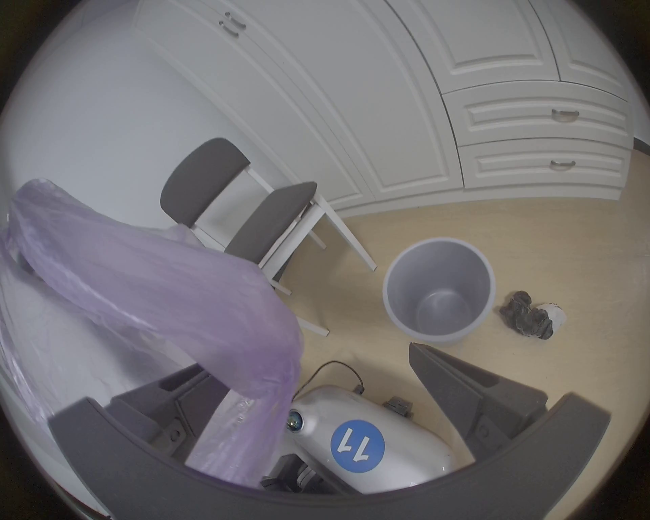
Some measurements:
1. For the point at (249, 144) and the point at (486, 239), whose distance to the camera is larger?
The point at (249, 144)
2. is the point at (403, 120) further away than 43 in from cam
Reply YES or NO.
NO
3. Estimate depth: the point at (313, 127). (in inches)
23.3 in
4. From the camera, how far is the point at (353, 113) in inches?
19.4 in
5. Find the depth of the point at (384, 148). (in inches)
22.5 in
